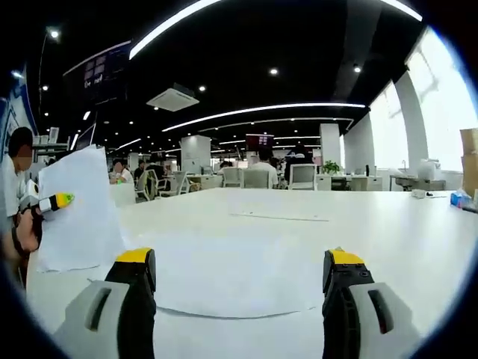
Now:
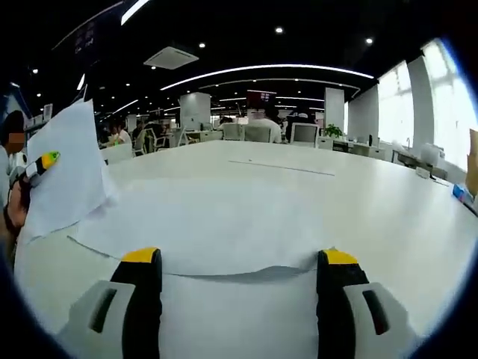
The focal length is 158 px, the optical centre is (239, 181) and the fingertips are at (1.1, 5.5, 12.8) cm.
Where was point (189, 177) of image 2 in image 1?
[193, 232]
